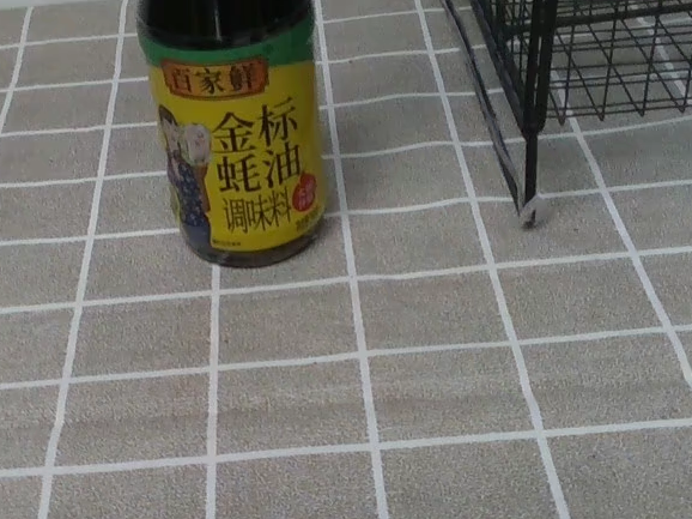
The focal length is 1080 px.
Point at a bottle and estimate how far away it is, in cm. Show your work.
Pixel: (223, 16)
Edge pixels: (150, 86), (314, 76)
Size in the image = √((314 − 150)² + (86 − 76)²) = 164 px
Physical size ≈ 5.3 cm
Distance = focal length × physical size / size in the image = 1080 × 5.3 / 164 = 34.9 cm
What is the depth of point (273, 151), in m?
0.357
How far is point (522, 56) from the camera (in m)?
0.424
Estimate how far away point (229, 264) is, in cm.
38.9
